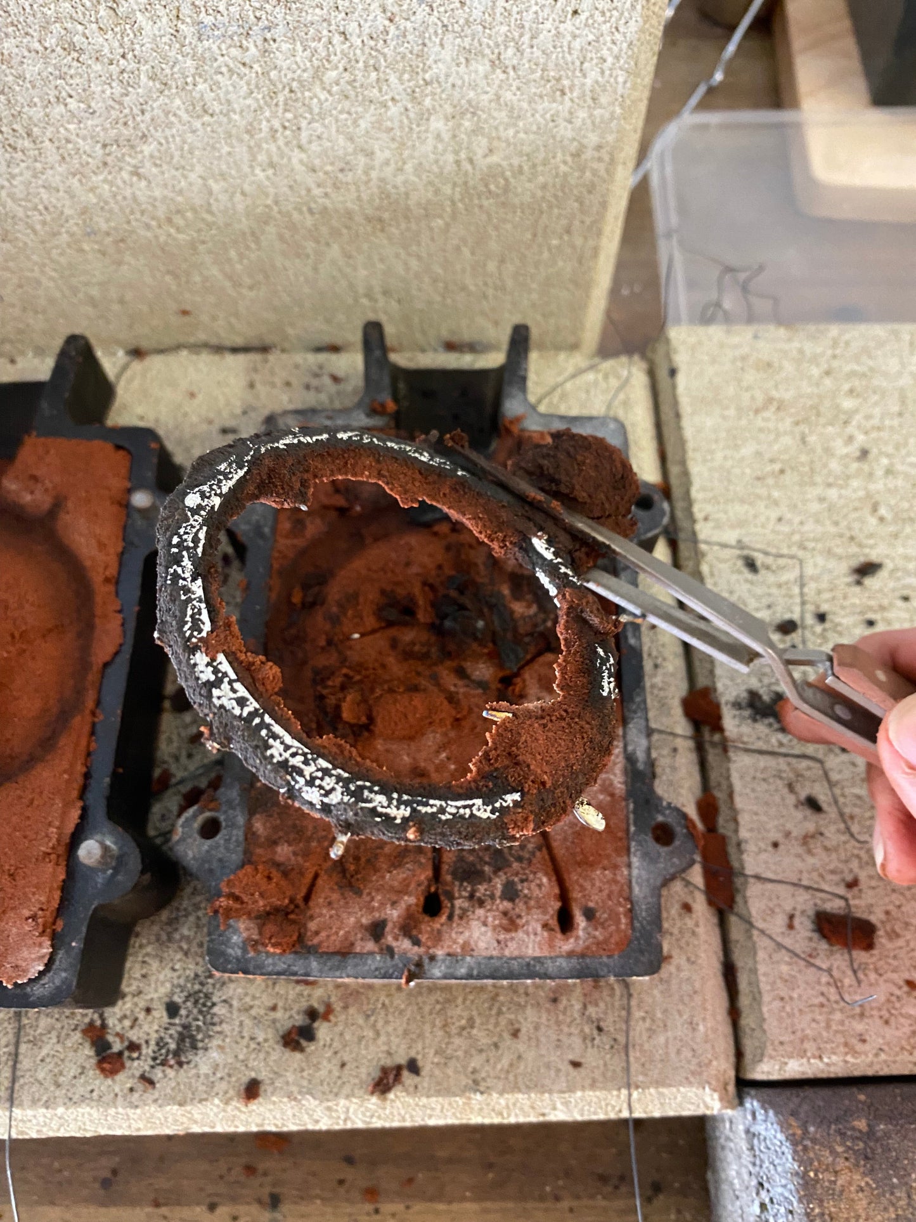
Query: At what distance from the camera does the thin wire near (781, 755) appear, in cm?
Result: 25.2 centimetres, roughly.
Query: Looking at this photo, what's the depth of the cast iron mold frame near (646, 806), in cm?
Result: About 22.1 centimetres.
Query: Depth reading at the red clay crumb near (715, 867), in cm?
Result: Looks like 24.3 centimetres.
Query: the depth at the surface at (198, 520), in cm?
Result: It's 19.2 centimetres away.
